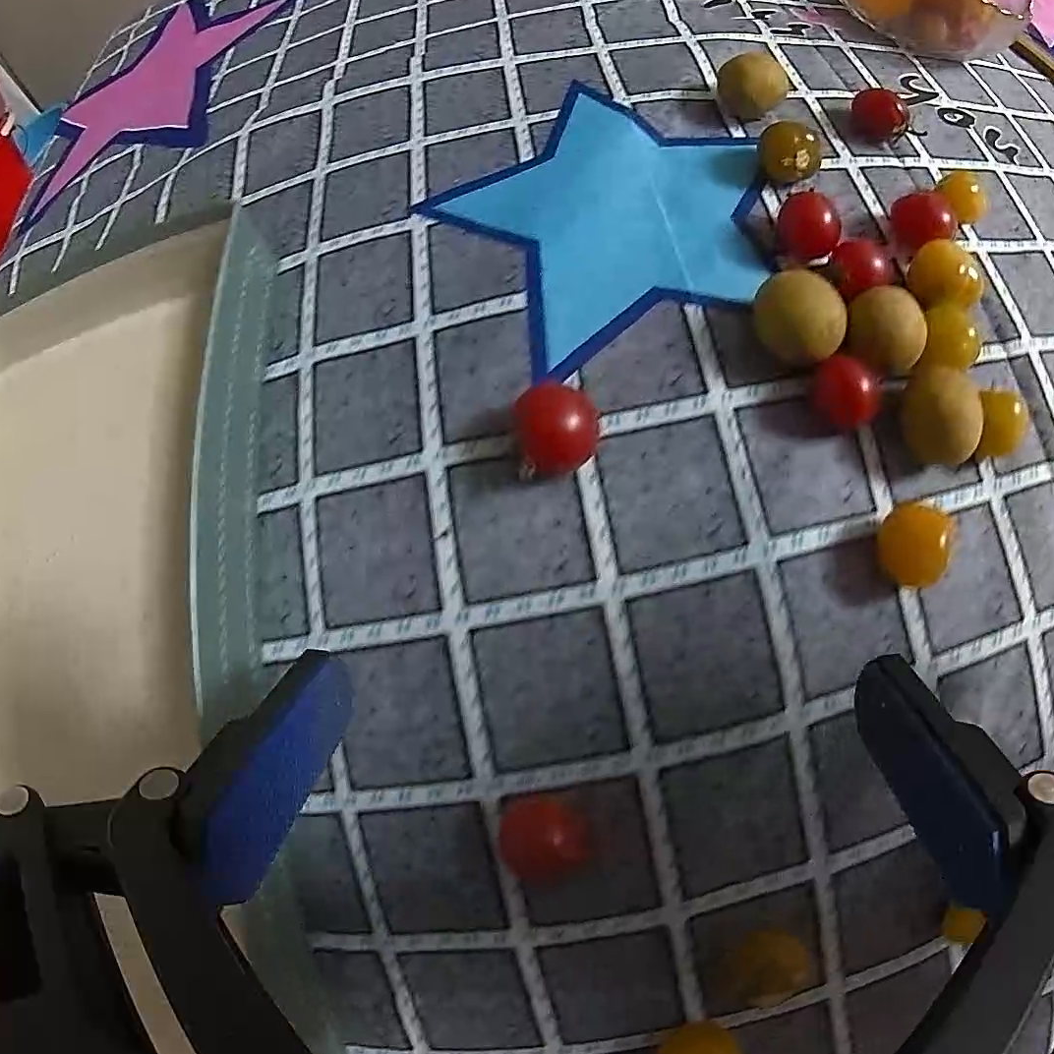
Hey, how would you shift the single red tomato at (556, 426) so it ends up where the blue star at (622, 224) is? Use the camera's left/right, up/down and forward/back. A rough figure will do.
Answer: right 0.02m, up 0.07m, forward 0.04m
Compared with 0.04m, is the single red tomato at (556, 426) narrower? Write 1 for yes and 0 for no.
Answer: 1
